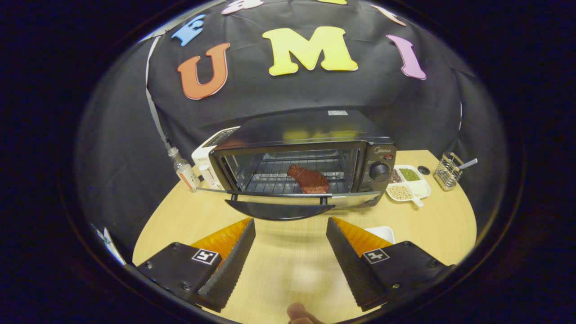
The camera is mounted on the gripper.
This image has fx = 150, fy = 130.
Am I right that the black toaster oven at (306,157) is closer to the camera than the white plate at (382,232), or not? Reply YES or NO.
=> NO
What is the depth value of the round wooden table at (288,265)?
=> Estimated at 20 cm.
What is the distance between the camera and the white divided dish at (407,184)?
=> It's 30 cm away.
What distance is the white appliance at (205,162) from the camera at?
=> Roughly 34 cm.
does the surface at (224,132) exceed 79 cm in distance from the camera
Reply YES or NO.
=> NO
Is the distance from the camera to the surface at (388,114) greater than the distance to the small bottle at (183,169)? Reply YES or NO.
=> YES
